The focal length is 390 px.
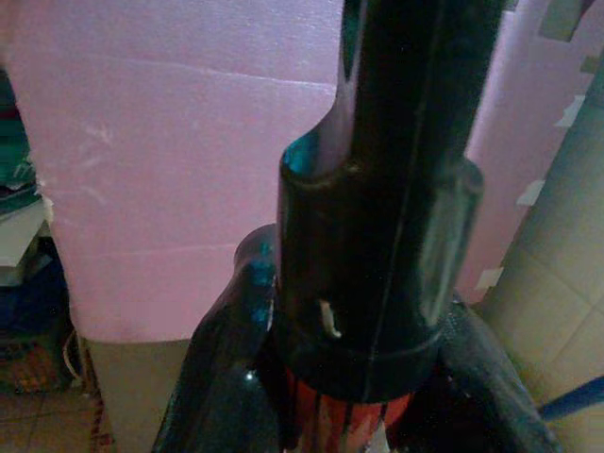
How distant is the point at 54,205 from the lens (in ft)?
1.073

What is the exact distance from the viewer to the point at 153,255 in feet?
1.225

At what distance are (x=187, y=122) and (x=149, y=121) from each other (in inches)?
1.17

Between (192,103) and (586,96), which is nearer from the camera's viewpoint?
(192,103)

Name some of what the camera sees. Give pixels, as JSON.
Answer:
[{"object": "black grip", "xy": [377, 189]}]

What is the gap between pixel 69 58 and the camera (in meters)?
0.274

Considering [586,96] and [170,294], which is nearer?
[170,294]

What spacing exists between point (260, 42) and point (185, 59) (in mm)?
60

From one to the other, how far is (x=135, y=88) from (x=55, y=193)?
0.118 m

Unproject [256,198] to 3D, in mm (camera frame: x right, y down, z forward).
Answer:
(-48, -23, 370)

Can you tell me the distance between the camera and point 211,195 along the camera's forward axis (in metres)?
0.356

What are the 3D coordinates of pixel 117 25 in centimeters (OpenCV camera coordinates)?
(-13.6, -14.1, 27.1)

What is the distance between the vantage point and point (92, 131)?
0.303m

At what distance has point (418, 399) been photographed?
6.3 centimetres

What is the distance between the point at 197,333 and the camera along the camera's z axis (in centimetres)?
6.3

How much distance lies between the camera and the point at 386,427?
6.1 centimetres

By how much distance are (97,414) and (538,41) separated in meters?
0.993

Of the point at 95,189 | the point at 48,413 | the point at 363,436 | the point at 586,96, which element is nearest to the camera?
the point at 363,436
